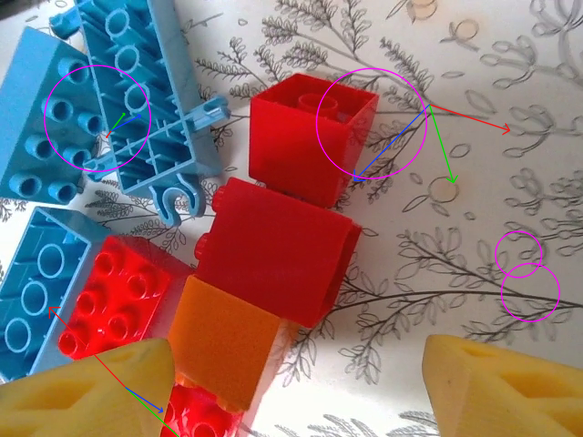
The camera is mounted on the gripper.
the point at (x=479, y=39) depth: 11.8 centimeters
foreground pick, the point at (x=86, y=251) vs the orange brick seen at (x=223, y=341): The orange brick seen at (x=223, y=341)
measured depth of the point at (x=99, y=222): 15.6 centimeters
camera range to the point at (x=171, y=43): 13.2 centimeters
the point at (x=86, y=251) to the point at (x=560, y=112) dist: 16.4 centimeters
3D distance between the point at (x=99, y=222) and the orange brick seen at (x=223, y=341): 9.2 centimeters
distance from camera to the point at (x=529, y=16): 11.4 centimeters
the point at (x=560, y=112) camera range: 10.9 centimeters
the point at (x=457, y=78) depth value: 11.9 centimeters
